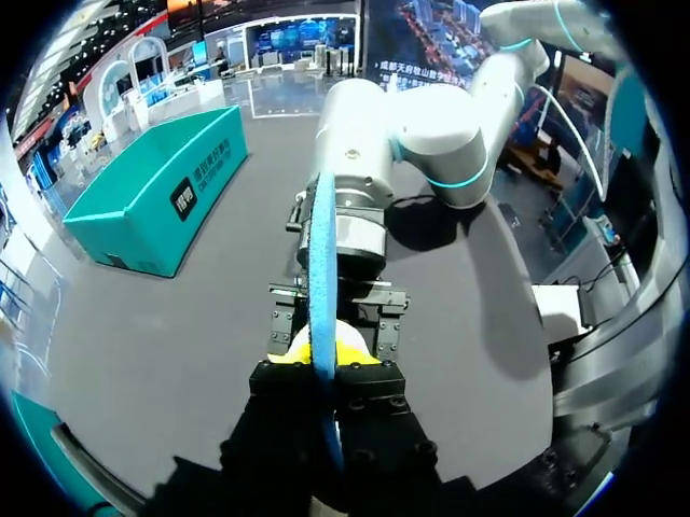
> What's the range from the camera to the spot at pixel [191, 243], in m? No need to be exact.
About 0.33 m.
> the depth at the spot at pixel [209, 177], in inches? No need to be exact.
Looks like 14 in.
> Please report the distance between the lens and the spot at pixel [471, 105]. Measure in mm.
Estimated at 169 mm.
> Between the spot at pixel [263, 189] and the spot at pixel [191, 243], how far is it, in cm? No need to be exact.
They're about 18 cm apart.
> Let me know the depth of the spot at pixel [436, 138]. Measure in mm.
It's 191 mm away.
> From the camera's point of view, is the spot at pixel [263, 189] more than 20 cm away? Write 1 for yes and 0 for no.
1
